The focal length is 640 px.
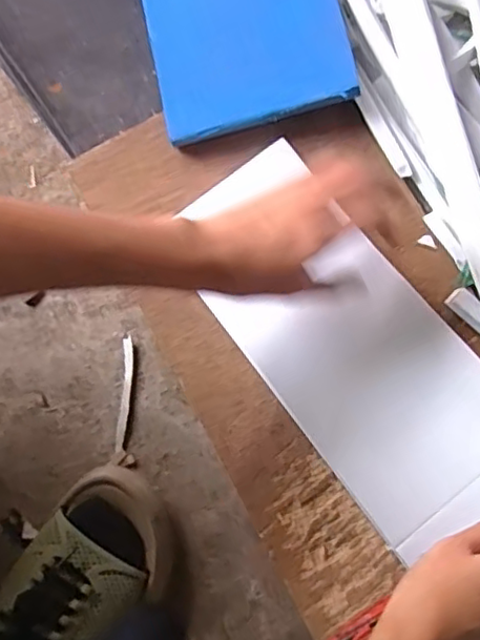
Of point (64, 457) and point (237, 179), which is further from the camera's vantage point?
point (64, 457)

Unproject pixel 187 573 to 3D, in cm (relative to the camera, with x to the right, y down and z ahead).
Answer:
(-4.1, 20.6, 52.5)

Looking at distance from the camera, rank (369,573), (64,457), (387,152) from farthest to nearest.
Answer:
1. (64,457)
2. (387,152)
3. (369,573)

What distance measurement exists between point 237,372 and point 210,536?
0.148 metres

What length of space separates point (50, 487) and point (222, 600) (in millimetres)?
170

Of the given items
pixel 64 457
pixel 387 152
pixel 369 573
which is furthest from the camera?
pixel 64 457

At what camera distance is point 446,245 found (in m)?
0.476

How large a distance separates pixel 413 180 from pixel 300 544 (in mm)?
286

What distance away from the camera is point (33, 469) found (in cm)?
55.6

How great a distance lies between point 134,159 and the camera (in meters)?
0.513

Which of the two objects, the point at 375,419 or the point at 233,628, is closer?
the point at 375,419

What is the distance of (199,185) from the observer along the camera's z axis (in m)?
0.500

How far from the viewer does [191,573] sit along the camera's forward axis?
0.525 metres

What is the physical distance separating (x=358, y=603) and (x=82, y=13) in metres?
0.526

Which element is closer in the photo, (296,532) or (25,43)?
(296,532)

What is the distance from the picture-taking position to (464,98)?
46.4 centimetres

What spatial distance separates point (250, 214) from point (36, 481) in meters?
0.308

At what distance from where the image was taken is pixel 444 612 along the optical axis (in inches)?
13.14

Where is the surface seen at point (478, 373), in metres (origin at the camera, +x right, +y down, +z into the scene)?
(0.171, 0.038, 0.441)

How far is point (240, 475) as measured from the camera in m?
0.462

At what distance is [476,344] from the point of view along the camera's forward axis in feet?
1.521

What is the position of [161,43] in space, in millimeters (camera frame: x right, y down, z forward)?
(-62, -224, 528)

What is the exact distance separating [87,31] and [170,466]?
1.237 feet
